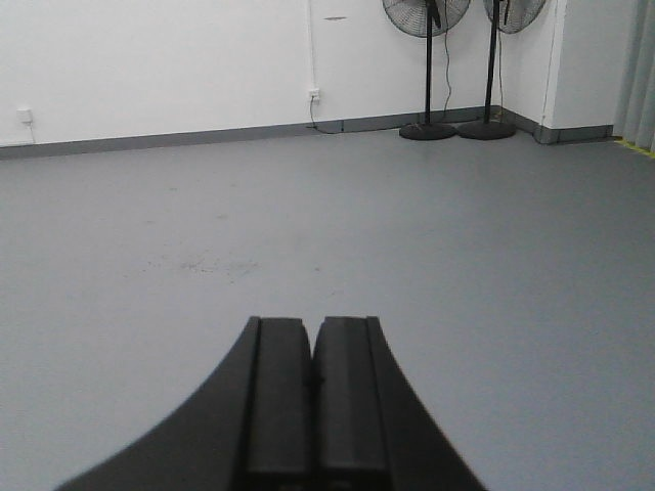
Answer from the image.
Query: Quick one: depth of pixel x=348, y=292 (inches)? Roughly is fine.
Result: Depth: 71 in.
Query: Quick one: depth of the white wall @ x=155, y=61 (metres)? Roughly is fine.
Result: Maybe 3.47 m.
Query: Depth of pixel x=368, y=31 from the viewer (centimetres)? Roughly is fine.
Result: Looks like 353 cm.
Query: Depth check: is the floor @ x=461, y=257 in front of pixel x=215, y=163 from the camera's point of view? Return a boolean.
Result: True
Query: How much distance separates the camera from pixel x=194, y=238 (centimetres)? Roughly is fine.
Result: Roughly 227 cm from the viewpoint.
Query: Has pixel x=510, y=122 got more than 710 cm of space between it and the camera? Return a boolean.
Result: False
